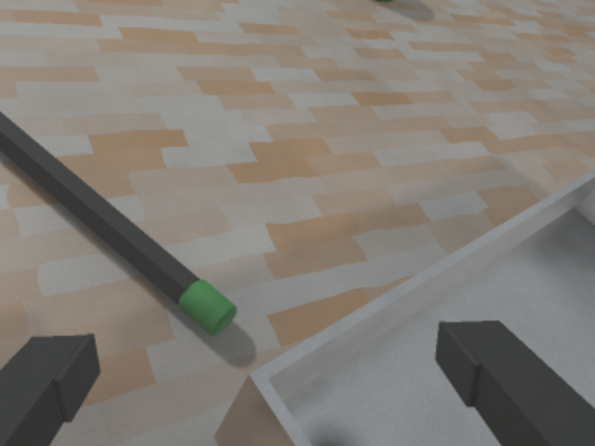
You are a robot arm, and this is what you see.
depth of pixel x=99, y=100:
166 mm
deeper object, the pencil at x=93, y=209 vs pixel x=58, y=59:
pixel x=58, y=59
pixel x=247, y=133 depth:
180 mm
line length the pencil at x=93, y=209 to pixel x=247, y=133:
77 mm
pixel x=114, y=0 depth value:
217 mm
